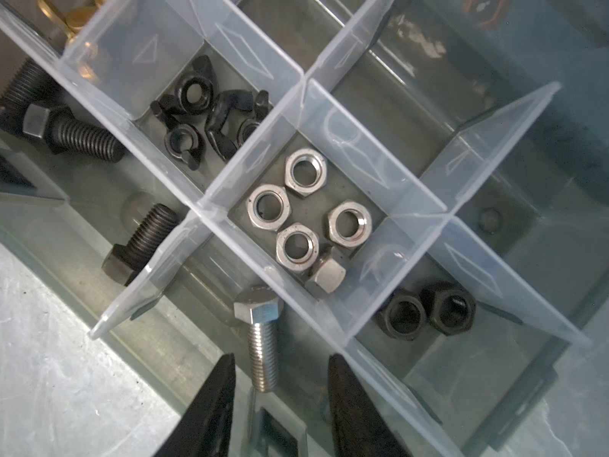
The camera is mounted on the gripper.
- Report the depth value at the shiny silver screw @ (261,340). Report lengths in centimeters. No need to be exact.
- 13cm.
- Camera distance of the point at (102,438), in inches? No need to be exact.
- 6in.
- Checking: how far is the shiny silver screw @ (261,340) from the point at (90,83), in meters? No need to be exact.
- 0.14m.
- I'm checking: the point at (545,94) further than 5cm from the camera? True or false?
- True.
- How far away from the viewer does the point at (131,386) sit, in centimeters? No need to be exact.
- 15cm.
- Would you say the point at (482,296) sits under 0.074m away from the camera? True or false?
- False.
